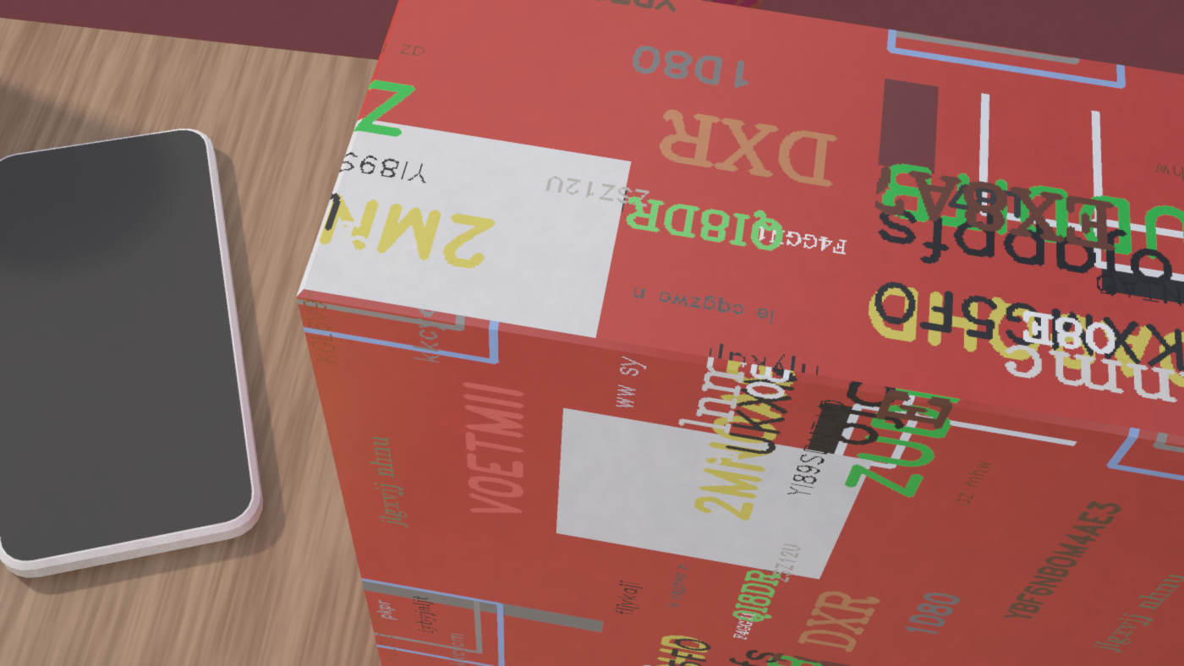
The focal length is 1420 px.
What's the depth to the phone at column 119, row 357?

41.1 centimeters

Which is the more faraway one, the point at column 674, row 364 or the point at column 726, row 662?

the point at column 726, row 662

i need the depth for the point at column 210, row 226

43.8 centimeters

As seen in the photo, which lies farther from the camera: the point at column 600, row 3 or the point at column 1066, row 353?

the point at column 600, row 3

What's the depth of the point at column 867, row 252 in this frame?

18.7 centimeters

